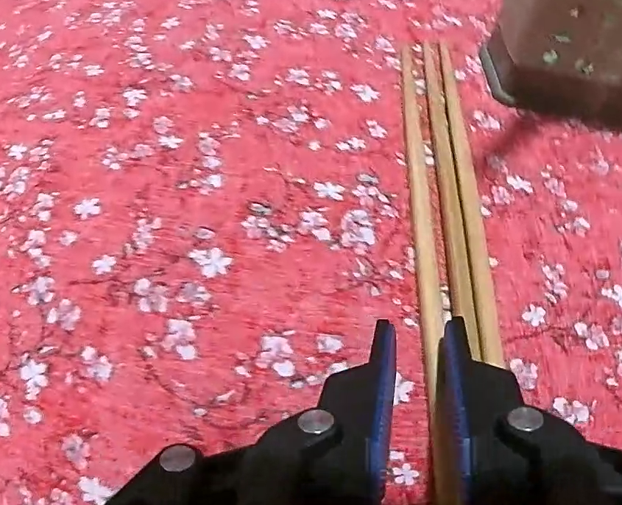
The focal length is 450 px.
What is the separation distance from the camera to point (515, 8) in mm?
176

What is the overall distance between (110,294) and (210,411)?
5.0 cm

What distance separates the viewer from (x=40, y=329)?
5.14 inches

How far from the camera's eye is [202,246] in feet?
0.49

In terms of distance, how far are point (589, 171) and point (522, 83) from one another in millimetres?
54

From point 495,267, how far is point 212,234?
98mm

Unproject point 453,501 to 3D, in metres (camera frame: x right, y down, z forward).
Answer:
(0.034, 0.068, 0.105)

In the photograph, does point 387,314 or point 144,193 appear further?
point 144,193

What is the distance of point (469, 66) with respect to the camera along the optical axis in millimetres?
216

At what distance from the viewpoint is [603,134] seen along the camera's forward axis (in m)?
0.19

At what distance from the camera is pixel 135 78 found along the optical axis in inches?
7.84

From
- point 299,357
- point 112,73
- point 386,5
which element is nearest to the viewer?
point 299,357

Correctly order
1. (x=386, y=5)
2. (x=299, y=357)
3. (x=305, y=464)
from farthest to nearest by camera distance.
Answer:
(x=386, y=5)
(x=299, y=357)
(x=305, y=464)

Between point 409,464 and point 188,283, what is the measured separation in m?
0.09

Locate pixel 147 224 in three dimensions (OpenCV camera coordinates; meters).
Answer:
(-0.059, -0.009, 0.154)

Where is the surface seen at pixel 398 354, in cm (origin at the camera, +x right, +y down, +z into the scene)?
(2.5, 3.1, 13.2)

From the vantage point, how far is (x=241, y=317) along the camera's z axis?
0.14m

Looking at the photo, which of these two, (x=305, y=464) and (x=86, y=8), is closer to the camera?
(x=305, y=464)

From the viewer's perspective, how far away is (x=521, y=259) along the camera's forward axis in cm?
15.0

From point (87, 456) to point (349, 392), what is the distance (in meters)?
0.09

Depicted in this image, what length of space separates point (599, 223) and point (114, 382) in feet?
0.61

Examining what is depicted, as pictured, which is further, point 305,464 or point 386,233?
point 386,233

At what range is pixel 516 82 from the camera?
0.19m
